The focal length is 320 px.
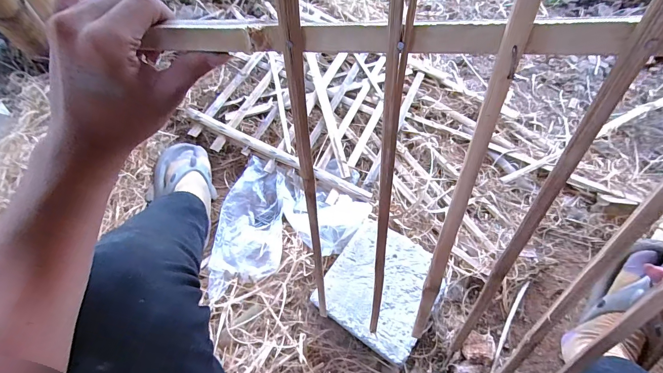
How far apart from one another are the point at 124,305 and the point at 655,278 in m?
0.442

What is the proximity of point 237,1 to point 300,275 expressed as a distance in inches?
36.45

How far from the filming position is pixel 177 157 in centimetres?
76.7

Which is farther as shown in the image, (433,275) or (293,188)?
(293,188)

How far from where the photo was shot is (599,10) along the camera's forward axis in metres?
1.134

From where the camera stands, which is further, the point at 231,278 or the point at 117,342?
the point at 231,278

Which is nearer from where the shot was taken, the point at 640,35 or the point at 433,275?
the point at 640,35

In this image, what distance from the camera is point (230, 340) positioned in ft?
1.939

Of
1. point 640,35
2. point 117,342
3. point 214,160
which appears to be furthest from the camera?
point 214,160

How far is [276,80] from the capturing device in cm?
87.3

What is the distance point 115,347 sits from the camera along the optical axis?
0.790ft

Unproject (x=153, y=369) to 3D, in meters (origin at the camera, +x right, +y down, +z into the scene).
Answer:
(-0.145, 0.149, 0.263)

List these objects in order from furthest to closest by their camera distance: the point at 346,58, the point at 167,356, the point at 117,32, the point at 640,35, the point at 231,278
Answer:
the point at 346,58, the point at 231,278, the point at 167,356, the point at 117,32, the point at 640,35

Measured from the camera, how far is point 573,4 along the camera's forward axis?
1152 mm

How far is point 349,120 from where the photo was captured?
2.759ft

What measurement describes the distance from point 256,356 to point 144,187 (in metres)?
0.438

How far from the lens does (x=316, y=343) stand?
0.626 meters

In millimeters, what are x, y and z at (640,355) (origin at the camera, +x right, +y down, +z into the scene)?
(486, 265, 506)

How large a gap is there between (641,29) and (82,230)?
1.168 feet

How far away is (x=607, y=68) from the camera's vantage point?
1006 millimetres

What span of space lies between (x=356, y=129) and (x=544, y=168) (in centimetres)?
46.7

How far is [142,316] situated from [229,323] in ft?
1.228

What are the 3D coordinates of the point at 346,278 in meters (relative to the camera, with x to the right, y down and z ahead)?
(0.029, 0.177, 0.617)
